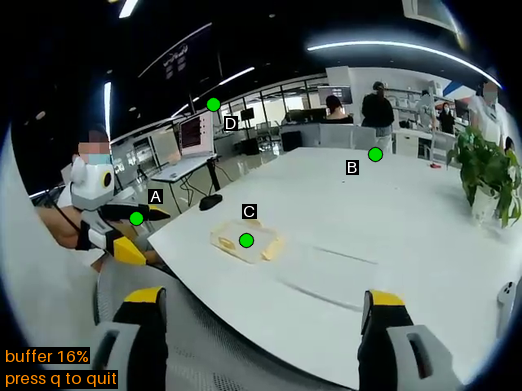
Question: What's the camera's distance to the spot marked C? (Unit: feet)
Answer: ~1.4 ft.

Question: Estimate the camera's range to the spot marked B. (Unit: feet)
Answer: ~2.8 ft.

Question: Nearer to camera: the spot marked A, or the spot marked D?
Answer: The spot marked A.

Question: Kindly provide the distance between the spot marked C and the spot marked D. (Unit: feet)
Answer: ~23.4 ft.

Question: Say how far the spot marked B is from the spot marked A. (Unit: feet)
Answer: ~3.9 ft.

